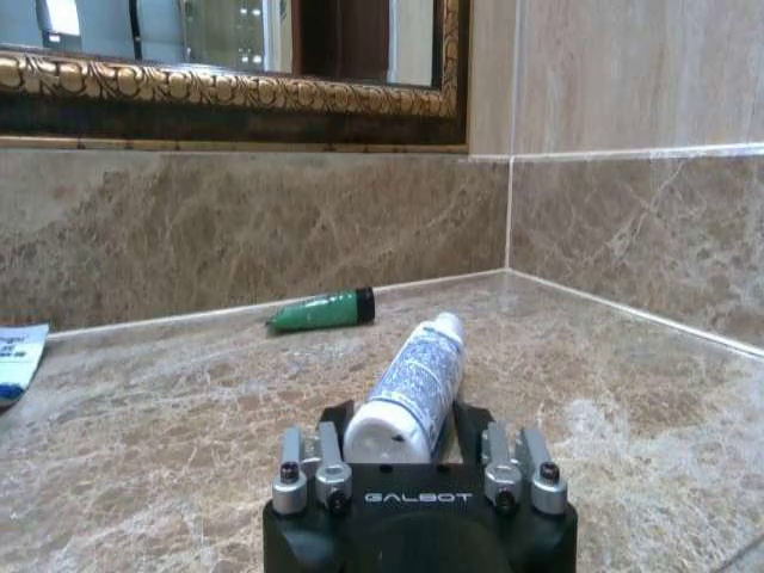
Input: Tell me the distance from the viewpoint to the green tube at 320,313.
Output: around 14.2 in
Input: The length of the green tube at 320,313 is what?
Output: around 3.8 in
